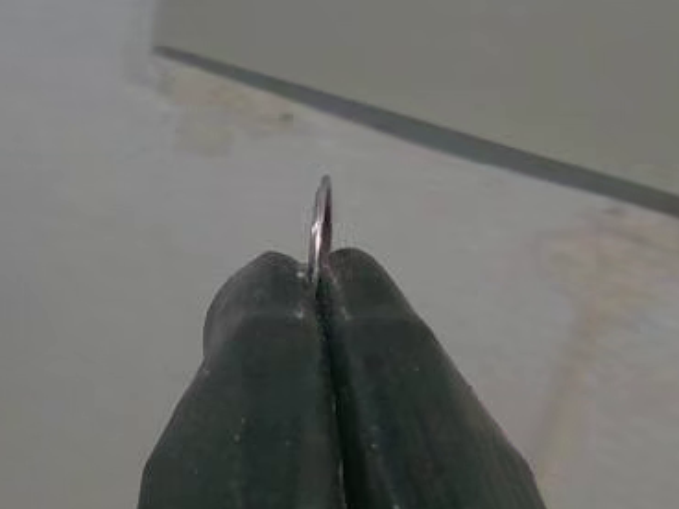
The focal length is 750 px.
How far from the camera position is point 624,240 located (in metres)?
0.341

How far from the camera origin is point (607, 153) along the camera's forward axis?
33.4cm

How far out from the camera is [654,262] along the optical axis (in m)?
0.340

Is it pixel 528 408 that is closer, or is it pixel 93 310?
pixel 528 408

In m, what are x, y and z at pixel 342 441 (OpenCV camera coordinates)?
(0.000, 0.017, 0.067)

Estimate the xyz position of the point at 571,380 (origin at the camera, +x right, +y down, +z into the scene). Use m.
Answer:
(0.107, 0.059, 0.365)

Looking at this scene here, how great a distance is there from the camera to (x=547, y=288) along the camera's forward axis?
1.176 feet

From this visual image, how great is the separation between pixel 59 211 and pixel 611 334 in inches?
12.60

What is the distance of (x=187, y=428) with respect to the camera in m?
0.065

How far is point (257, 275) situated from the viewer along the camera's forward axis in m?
0.089

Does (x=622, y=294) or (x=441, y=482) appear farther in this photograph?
(x=622, y=294)

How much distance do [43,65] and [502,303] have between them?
11.72 inches

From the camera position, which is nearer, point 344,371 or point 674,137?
point 344,371

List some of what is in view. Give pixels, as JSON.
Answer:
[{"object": "key ring", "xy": [320, 222]}]

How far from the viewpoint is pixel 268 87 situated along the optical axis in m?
0.382

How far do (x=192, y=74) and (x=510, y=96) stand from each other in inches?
6.54

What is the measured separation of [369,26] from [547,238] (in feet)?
0.421

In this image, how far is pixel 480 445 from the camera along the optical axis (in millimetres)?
66
